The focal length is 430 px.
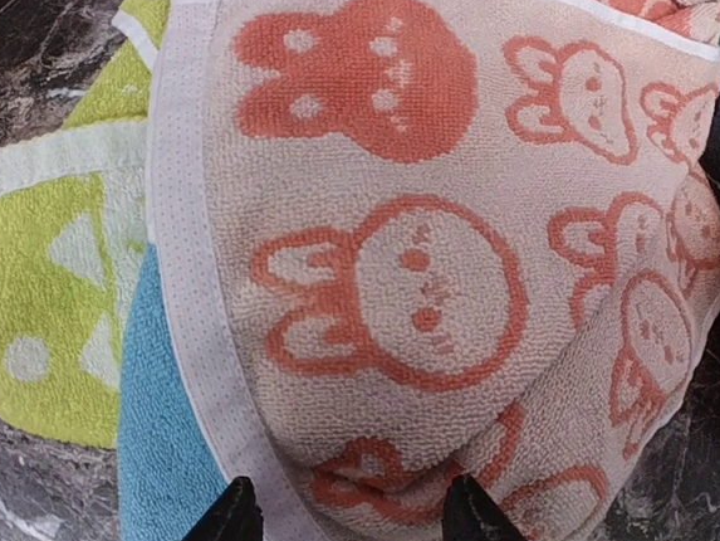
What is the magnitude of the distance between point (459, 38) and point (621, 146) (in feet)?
0.232

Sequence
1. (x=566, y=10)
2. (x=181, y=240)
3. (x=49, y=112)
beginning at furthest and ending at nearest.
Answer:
(x=49, y=112) > (x=566, y=10) > (x=181, y=240)

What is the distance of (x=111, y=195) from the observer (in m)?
0.107

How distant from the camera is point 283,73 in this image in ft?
0.328

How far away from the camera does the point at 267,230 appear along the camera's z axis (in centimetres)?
9.8

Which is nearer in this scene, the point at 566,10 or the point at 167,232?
the point at 167,232

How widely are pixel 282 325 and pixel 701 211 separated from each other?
0.188 meters

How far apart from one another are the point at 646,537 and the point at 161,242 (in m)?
0.207

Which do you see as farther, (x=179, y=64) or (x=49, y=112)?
(x=49, y=112)

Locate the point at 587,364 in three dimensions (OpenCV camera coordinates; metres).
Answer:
(0.064, 0.026, 0.108)

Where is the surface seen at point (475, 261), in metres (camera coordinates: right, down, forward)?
(0.029, -0.002, 0.105)

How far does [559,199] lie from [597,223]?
0.014 metres

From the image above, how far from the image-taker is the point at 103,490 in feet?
0.362

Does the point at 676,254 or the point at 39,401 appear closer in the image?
the point at 39,401

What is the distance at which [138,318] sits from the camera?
105mm

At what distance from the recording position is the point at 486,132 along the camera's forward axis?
115mm

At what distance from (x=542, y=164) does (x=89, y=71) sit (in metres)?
0.178

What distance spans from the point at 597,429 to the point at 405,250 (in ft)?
0.251

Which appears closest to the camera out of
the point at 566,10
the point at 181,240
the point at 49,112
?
the point at 181,240

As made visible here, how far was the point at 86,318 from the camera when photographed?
0.353 feet

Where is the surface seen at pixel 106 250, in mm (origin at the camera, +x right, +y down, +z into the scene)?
(-72, -6, 107)

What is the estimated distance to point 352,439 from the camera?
0.096 meters

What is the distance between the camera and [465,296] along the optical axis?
4.01 inches
